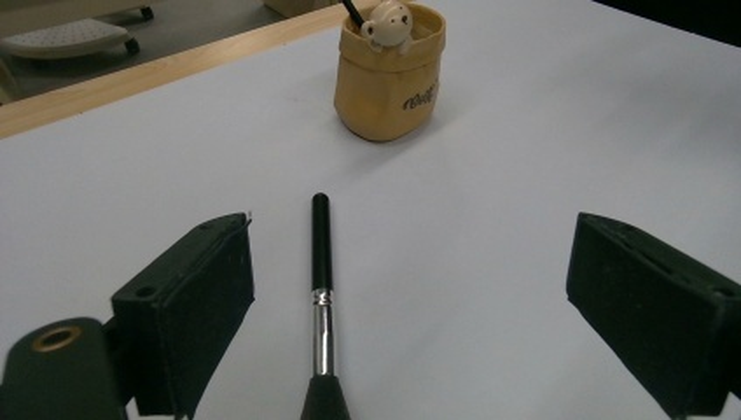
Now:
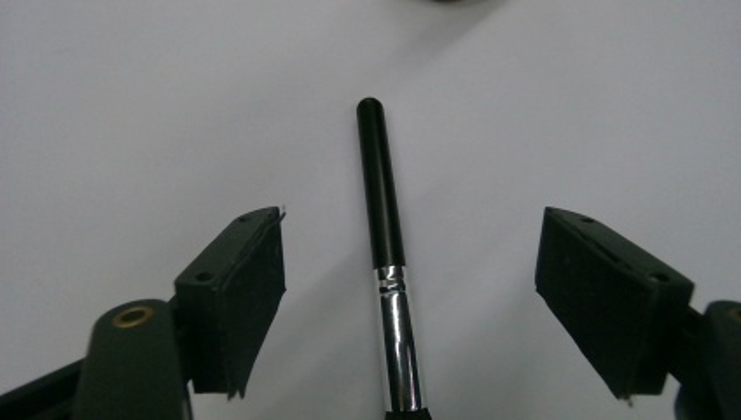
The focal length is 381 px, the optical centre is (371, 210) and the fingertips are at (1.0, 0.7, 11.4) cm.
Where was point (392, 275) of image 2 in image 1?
[323, 296]
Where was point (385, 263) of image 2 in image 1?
[319, 286]
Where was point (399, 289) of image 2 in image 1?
[327, 304]
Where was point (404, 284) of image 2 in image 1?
[331, 301]
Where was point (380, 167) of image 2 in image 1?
[322, 233]
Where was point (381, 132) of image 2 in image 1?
[326, 213]
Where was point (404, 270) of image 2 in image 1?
[332, 293]
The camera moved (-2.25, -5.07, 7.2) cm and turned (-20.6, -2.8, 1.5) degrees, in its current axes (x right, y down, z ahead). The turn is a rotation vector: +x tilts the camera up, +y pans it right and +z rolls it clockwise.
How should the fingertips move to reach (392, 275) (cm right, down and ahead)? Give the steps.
Match in image 1: (323, 296)
Lens distortion: small
With the camera's turn undone = (323, 296) rotated by (20.6, 2.8, -1.5) degrees = (343, 158)
Disparity in y = 158 - 275 = -117 px
Pixels from centre = 158 - 210 = -52 px
Depth = (focal length * move down - pixels from centre * move ahead) / disparity = (381 * (-5.07) - (-52) * 7.2) / (-117) = (-1931.67 - (-374.4)) / (-117) = -1557.27 / (-117) = 13.3 cm
Right of the camera = (x - centre x) * depth / focal length = (392 - 371) * 13.3 / 381 = 0.7 cm
Down from the camera = (y - centre y) * depth / focal length = (275 - 210) * 13.3 / 381 = 2.3 cm
From the fingertips = (right, down, depth) - fingertips = (0.7, 2.3, 13.3) - (1.0, 0.7, 11.4) = (-0.3, 1.6, 1.9) cm
Would closing now pinch that exact spot? no
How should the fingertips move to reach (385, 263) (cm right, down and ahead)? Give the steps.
Match in image 1: (319, 286)
Lens distortion: small
With the camera's turn undone = (319, 286) rotated by (20.6, 2.8, -1.5) degrees = (339, 149)
Disparity in y = 149 - 263 = -114 px
Pixels from centre = 149 - 210 = -61 px
Depth = (focal length * move down - pixels from centre * move ahead) / disparity = (381 * (-5.07) - (-61) * 7.2) / (-114) = (-1931.67 - (-439.2)) / (-114) = -1492.47 / (-114) = 13.1 cm
Right of the camera = (x - centre x) * depth / focal length = (385 - 371) * 13.1 / 381 = 0.5 cm
Down from the camera = (y - centre y) * depth / focal length = (263 - 210) * 13.1 / 381 = 1.8 cm
From the fingertips = (right, down, depth) - fingertips = (0.5, 1.8, 13.1) - (1.0, 0.7, 11.4) = (-0.5, 1.1, 1.7) cm
Would closing now pinch that exact spot? maybe
